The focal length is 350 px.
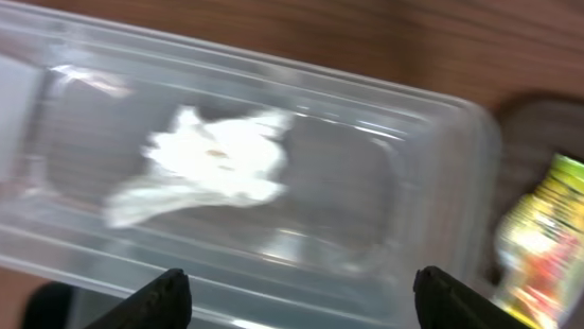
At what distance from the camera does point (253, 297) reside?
0.264m

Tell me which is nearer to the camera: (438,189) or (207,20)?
(438,189)

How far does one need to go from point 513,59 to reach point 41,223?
0.397 m

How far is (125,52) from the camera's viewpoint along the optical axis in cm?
28.1

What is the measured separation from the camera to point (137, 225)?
271mm

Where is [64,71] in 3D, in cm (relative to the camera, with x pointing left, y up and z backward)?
(18.3, 7.5, -27.9)

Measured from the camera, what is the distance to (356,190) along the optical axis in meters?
0.260

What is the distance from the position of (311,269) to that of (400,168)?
10.1 cm

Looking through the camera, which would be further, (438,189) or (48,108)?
(48,108)

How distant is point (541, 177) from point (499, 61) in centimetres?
9.5

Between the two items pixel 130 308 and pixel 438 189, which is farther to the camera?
pixel 438 189

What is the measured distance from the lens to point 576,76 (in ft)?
0.843

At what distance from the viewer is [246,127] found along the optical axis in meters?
0.266

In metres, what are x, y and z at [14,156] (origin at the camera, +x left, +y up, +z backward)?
(0.215, 0.006, -0.268)

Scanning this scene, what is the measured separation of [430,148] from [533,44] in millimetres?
115

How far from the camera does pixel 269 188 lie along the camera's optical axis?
10.38 inches

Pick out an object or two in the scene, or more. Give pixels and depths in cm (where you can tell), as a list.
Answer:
- tissue (207, 163): 26.8 cm
- clear tub (440, 174)

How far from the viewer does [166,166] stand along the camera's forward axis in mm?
273
